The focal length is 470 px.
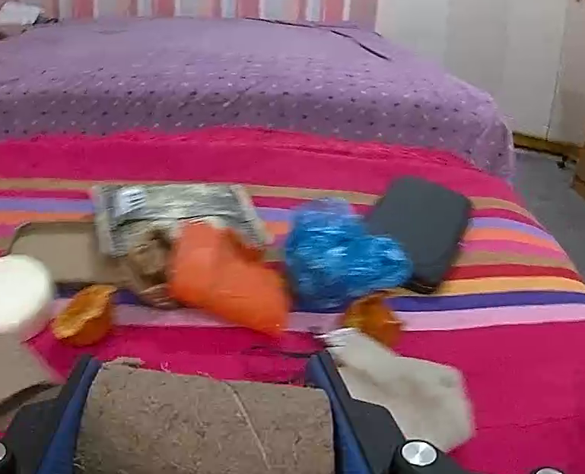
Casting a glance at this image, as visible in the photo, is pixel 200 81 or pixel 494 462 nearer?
pixel 494 462

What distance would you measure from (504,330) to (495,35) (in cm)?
248.4

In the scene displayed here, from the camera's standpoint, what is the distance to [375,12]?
2.190 metres

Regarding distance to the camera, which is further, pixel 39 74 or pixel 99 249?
pixel 39 74

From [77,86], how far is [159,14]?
6.499ft

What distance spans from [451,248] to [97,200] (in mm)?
275

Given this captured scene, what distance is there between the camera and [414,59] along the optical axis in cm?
142.9

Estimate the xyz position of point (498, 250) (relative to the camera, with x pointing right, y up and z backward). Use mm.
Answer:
(179, -10, -378)

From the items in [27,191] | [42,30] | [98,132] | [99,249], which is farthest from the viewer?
[42,30]

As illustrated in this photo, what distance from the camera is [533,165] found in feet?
7.629

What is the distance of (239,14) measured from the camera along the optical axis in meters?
2.666

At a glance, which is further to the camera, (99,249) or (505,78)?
(505,78)

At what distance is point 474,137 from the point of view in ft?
3.457

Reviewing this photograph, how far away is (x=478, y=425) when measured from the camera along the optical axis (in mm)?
224

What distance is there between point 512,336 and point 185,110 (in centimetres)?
85.8

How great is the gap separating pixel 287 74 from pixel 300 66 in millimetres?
56

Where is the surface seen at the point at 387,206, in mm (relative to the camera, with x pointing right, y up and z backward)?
(80, 25, -388)

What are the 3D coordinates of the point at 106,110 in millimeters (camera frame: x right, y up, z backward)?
(-402, 286, -958)

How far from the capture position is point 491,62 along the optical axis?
7.635ft

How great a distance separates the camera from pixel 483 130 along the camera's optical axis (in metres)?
1.048

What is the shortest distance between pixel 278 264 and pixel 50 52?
1366 millimetres

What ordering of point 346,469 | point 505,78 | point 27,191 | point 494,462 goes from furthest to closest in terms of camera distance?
point 505,78 > point 27,191 > point 494,462 > point 346,469

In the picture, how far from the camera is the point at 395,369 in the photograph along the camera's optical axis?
22.0cm
